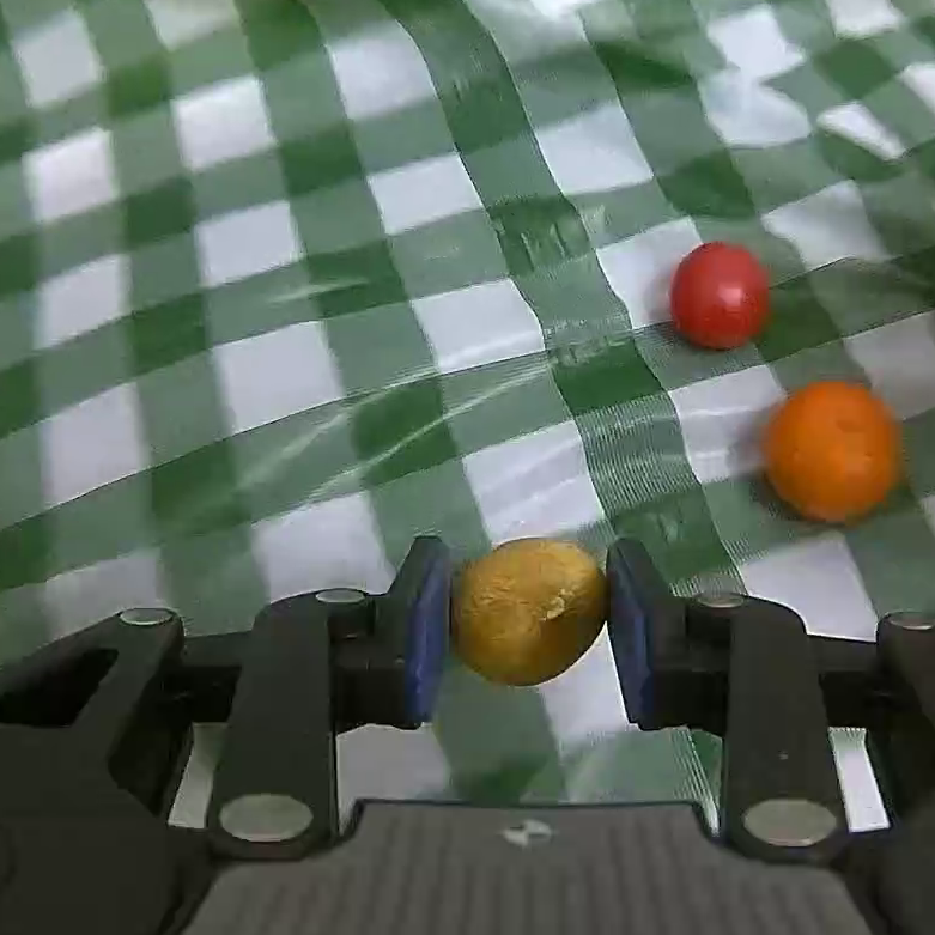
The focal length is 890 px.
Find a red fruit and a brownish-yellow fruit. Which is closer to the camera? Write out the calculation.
Red fruit: at (721, 292), depth ≈ 25.3 cm
Brownish-yellow fruit: at (528, 605), depth ≈ 12.7 cm
Compare the depths: 12.7 < 25.3
Closer to the camera: brownish-yellow fruit
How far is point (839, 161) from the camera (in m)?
0.292
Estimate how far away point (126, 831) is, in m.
0.054
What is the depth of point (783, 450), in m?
0.228
